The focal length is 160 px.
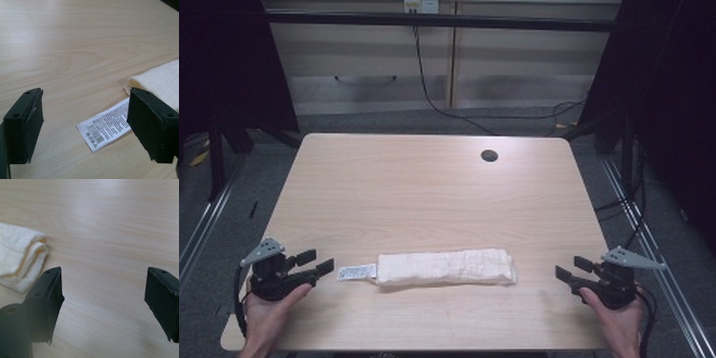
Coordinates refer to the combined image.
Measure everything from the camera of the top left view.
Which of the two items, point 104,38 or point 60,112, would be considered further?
point 104,38

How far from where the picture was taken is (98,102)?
0.613ft

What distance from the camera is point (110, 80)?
0.722ft

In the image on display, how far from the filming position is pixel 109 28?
32.5 cm

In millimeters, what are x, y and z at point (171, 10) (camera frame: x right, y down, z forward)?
(285, -275, 601)

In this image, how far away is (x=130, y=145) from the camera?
0.547 ft

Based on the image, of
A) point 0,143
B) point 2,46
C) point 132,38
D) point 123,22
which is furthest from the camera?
point 123,22

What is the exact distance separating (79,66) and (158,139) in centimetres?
15.6

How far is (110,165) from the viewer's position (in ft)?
0.474

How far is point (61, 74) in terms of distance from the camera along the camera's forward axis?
19.2 cm

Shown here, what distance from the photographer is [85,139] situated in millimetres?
151

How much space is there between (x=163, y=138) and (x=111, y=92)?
0.135 metres

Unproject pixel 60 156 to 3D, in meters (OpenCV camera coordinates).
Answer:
(-0.025, 0.056, 0.132)

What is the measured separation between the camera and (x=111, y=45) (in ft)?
0.923

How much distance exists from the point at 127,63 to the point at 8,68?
0.572 feet

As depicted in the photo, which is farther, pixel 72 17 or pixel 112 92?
pixel 72 17

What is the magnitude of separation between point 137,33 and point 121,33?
0.051m
